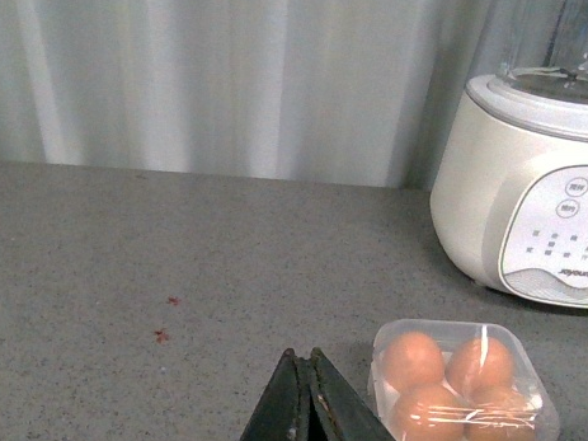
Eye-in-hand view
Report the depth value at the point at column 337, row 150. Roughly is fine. Its depth is about 70 cm.
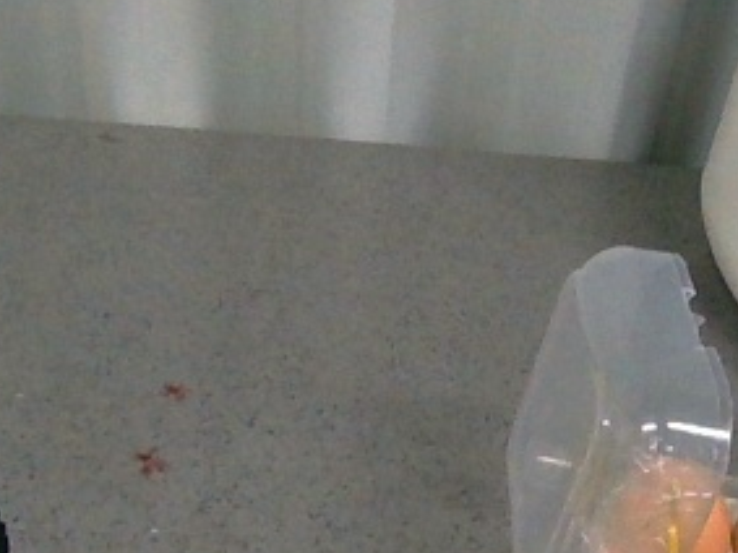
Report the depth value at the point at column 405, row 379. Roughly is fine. Its depth is about 48 cm.
